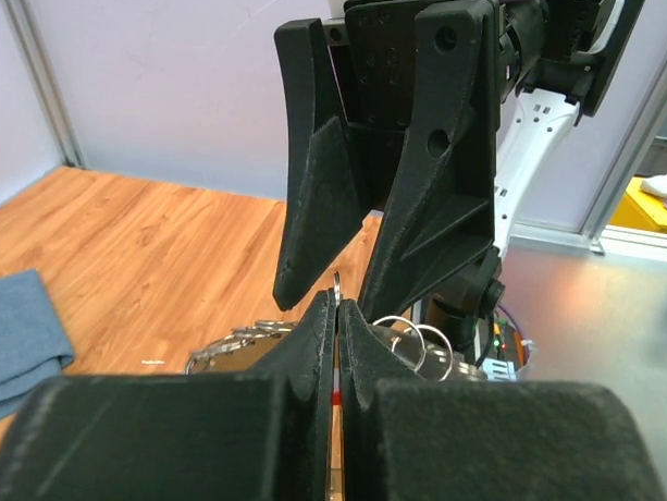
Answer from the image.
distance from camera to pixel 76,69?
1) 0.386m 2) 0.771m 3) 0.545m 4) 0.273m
2)
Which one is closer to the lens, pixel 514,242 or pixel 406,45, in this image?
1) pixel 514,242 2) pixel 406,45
2)
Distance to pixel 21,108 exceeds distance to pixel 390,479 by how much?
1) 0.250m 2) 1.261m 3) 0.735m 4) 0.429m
3)
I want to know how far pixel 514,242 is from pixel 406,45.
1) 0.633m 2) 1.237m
1)
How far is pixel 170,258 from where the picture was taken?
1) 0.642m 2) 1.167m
1)
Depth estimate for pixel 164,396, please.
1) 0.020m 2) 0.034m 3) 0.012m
2)
